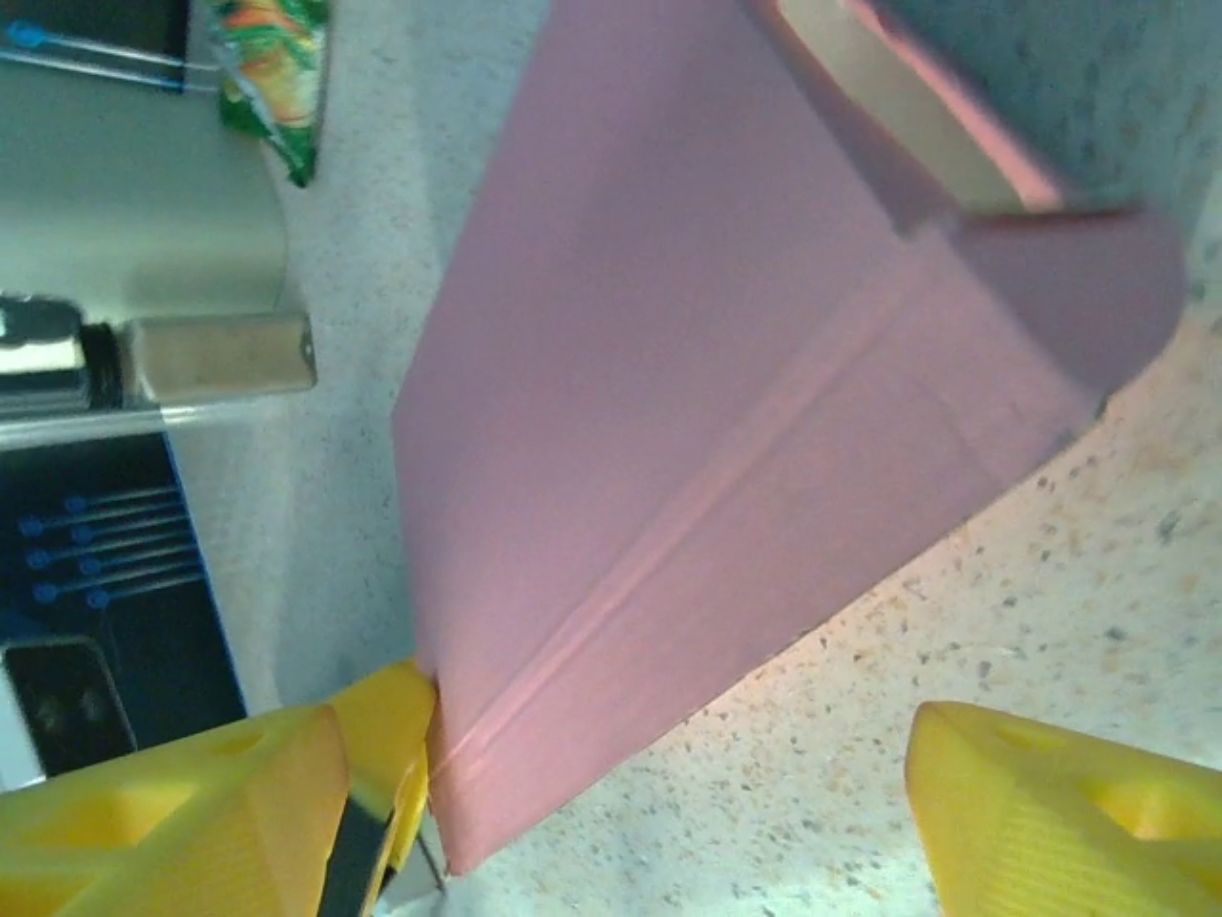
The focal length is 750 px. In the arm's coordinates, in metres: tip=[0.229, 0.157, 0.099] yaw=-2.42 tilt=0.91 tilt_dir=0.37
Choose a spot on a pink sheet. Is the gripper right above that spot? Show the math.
Pink sheet: at (701, 400)
Going straight down, the gripper lands at: (725, 697)
Gap right in the picture ≈ -0.009 m
Gap up in the picture ≈ 0.041 m
Picture right, in the arm's axes = (cos(yaw), sin(yaw)) = (cos(-2.42), sin(-2.42)) = (-0.751, -0.661)
Picture up, in the arm's axes = (-sin(yaw), cos(yaw)) = (0.661, -0.751)
Move = gap right * picture right + gap up * picture up = -0.009 * (-0.751, -0.661) + 0.041 * (0.661, -0.751) = (0.034, -0.025) m
Goal = tip + move = (0.229, 0.157) + (0.034, -0.025) = (0.263, 0.132) m
Distance to move = sqrt(0.034^2 + (-0.025)^2) = 0.042 m
Lined up (within 0.02 m)? 0.042 >= 0.02, so no
